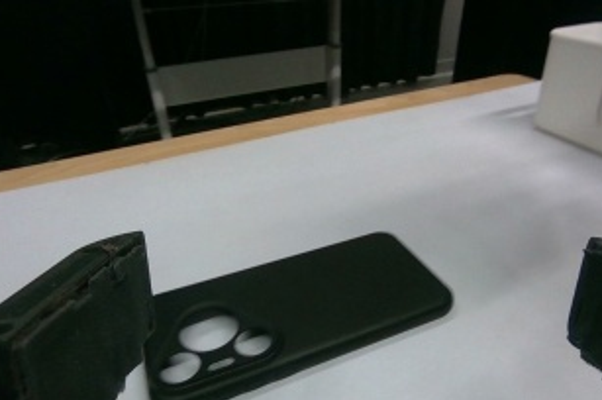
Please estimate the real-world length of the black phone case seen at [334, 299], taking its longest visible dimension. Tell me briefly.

0.159 metres or so.

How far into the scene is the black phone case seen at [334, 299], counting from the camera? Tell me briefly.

Around 0.235 metres.

